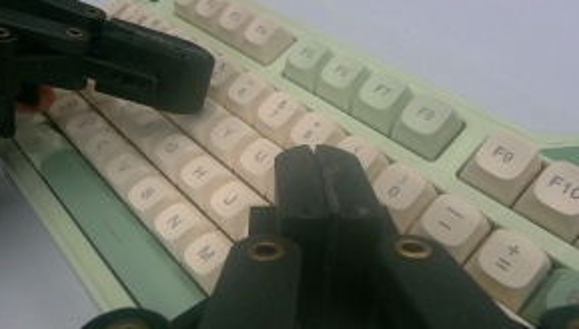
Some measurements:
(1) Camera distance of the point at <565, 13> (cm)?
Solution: About 22.0 cm from the camera.
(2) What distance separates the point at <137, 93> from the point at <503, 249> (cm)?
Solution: 12.7 cm or so.
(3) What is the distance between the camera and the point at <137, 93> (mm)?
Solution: The camera is 154 mm from the point at <137, 93>.
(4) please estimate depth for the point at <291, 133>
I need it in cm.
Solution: Estimated at 16.0 cm.
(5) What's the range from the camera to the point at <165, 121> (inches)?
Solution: Its depth is about 7.2 in.
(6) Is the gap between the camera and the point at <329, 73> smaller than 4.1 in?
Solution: no
